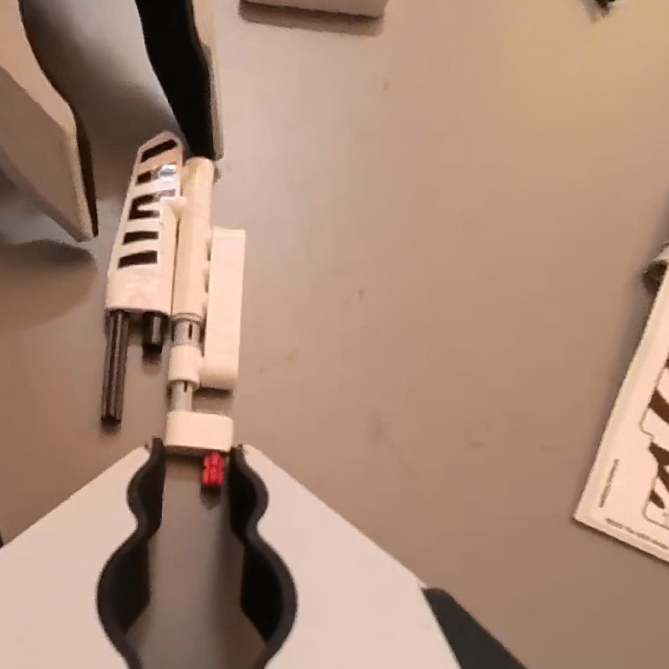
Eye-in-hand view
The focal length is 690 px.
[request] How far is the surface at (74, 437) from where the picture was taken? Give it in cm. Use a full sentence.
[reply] Looking through the camera, the surface at (74, 437) is about 14.7 centimetres away.
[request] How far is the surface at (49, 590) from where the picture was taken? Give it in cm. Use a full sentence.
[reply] Looking through the camera, the surface at (49, 590) is about 8.0 centimetres away.
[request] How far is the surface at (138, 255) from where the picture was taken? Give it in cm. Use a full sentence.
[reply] Looking through the camera, the surface at (138, 255) is about 16.3 centimetres away.
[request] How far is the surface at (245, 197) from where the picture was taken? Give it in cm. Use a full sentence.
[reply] Looking through the camera, the surface at (245, 197) is about 18.4 centimetres away.
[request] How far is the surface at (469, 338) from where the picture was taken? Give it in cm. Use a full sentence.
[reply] Looking through the camera, the surface at (469, 338) is about 18.4 centimetres away.
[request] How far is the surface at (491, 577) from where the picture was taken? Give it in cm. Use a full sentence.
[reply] Looking through the camera, the surface at (491, 577) is about 15.8 centimetres away.
